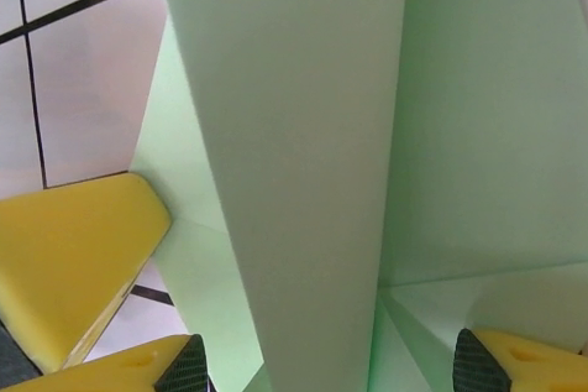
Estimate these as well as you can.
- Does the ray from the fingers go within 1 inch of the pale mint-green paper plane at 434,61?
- no
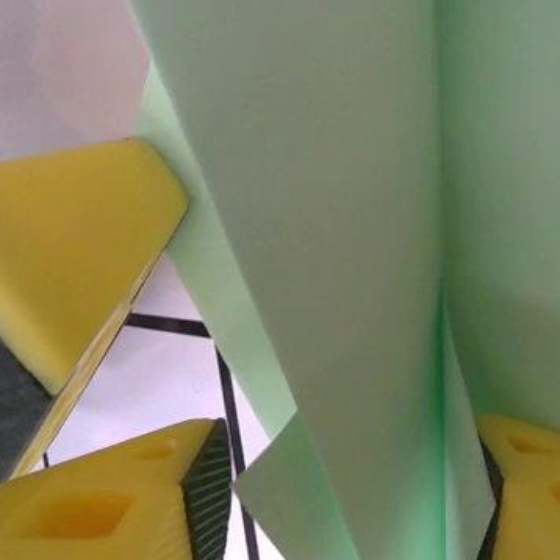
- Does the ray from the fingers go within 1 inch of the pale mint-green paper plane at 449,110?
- no
